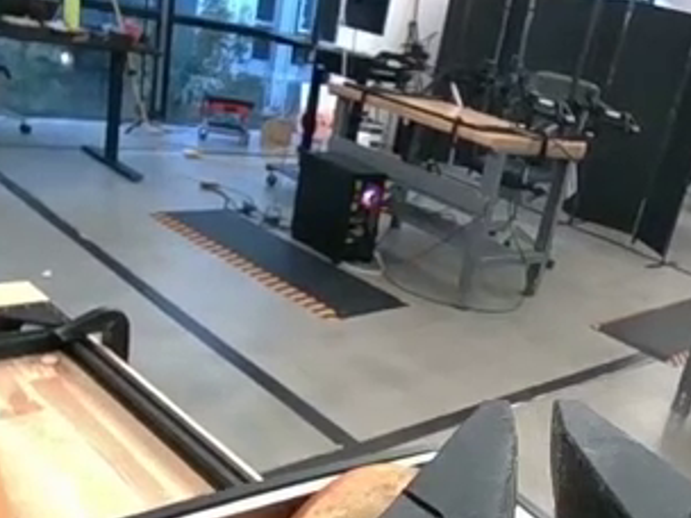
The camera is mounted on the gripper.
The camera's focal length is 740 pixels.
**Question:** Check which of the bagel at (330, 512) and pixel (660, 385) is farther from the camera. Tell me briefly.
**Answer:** Pixel (660, 385) is farther.

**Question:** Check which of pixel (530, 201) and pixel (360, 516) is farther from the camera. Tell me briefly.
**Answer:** Pixel (530, 201) is farther.

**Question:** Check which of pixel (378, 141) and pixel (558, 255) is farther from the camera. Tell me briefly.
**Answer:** Pixel (558, 255) is farther.

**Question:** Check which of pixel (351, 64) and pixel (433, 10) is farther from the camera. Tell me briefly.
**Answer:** Pixel (433, 10) is farther.

